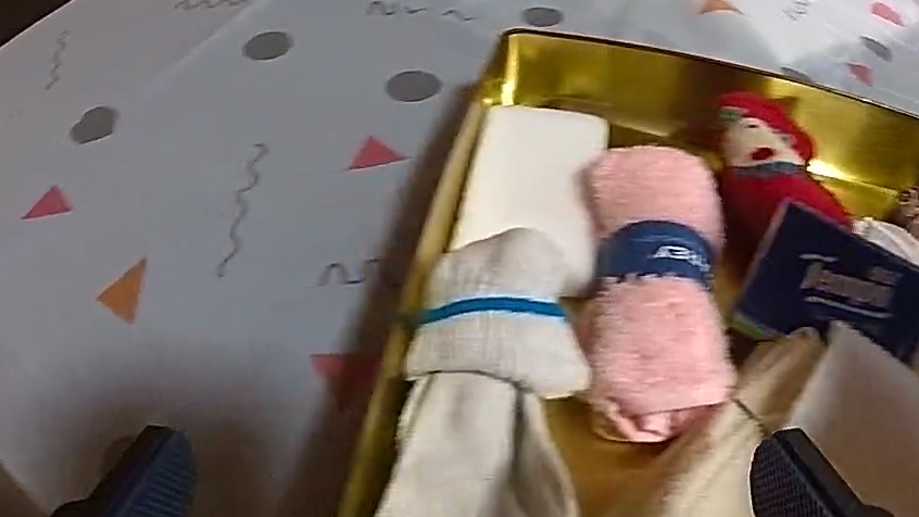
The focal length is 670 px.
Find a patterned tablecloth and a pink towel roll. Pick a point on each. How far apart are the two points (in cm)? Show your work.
Patterned tablecloth: pixel (217, 83), depth: about 36.4 cm
Pink towel roll: pixel (656, 300), depth: about 21.7 cm
Offset across the image: about 23.8 cm
Depth offset = 36.4 - 21.7 = 14.7 cm
Distance = sqrt(offset across the image^2 + depth offset^2) = sqrt(23.8^2 + 14.7^2) = 28.0 cm
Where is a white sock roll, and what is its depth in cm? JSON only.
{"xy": [477, 388], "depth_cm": 19.6}
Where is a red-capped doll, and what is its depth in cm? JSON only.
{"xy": [765, 159], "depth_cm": 26.7}
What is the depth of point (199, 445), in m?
0.21
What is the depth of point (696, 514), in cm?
16.7
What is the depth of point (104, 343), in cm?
23.7
